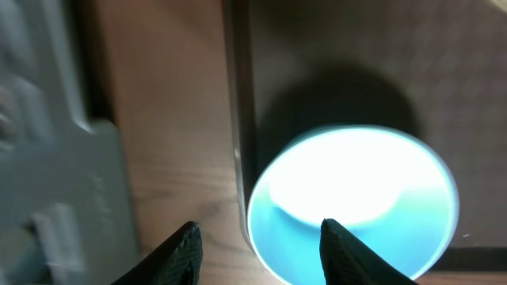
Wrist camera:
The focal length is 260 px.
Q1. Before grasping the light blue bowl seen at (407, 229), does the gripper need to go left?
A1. no

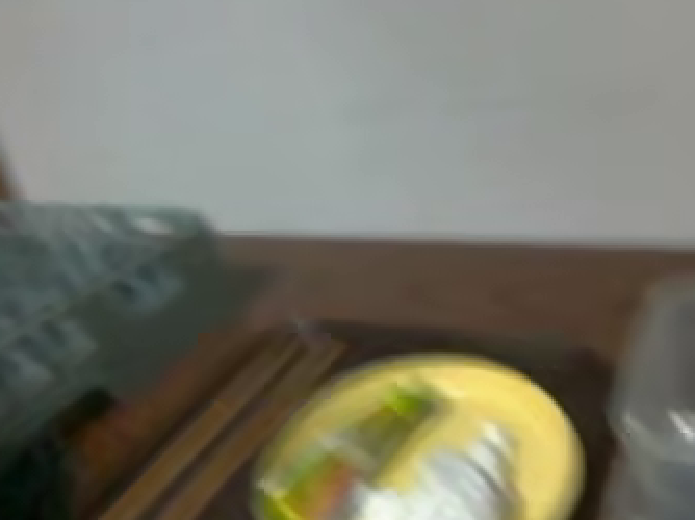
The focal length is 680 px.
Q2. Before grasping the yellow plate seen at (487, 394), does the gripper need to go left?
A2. no

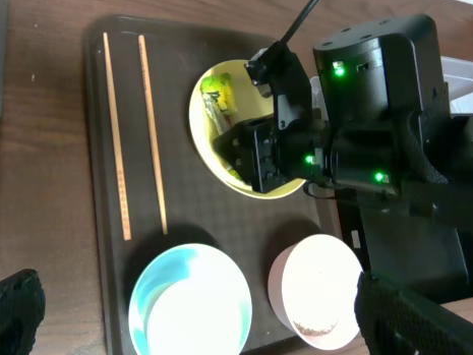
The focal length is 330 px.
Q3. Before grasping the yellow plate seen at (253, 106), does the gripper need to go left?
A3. no

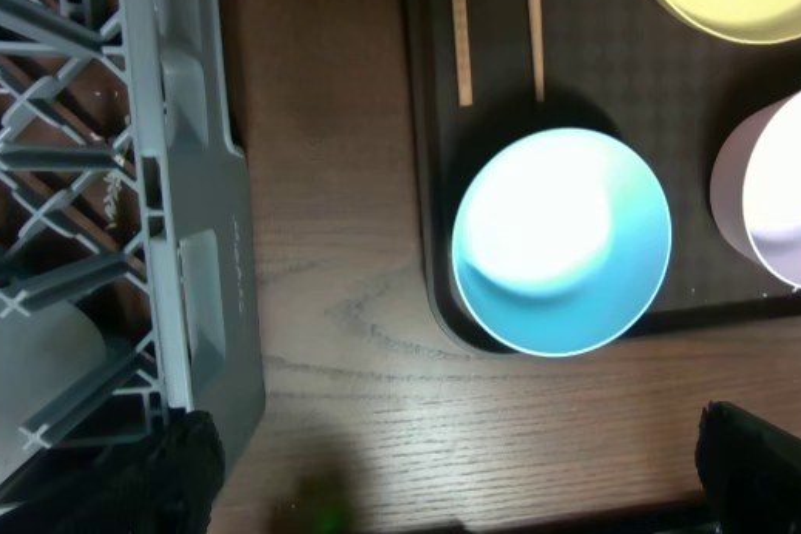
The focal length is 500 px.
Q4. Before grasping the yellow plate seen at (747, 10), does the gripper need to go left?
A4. no

